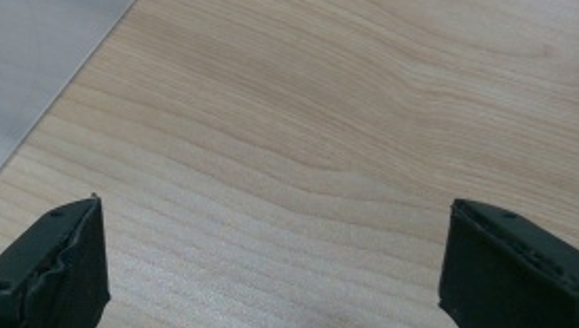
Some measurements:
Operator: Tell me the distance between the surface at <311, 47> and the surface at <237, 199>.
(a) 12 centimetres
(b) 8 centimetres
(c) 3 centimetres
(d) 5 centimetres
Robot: b
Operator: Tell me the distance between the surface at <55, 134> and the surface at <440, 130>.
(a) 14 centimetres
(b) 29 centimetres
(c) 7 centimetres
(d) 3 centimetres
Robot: a
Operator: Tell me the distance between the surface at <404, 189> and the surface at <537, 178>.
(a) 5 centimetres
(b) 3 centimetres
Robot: a
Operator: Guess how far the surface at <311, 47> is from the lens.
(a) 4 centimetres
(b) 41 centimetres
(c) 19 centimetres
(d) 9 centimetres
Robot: c
